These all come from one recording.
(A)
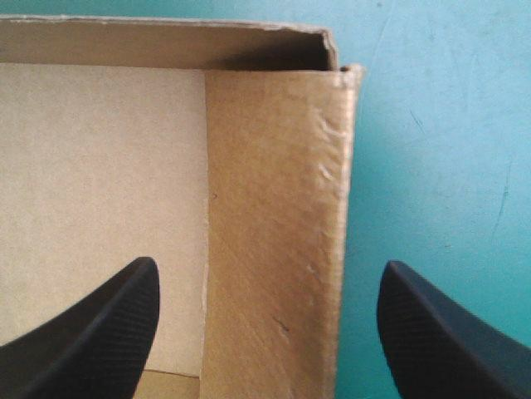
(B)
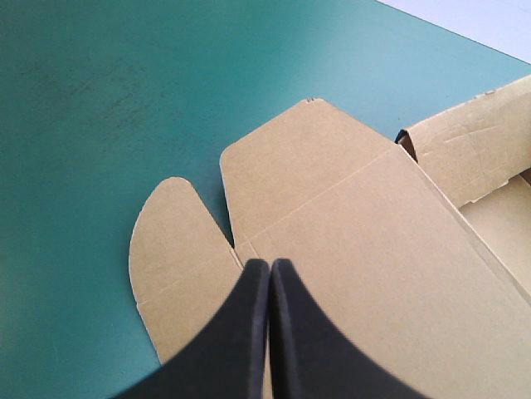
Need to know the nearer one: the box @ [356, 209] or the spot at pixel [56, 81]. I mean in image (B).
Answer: box @ [356, 209]
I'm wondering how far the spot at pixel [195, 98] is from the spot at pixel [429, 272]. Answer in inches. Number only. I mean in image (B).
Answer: 13.0
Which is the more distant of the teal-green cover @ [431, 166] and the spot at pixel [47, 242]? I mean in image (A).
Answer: spot at pixel [47, 242]
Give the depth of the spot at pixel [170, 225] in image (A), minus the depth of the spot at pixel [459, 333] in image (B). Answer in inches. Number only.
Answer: -3.8
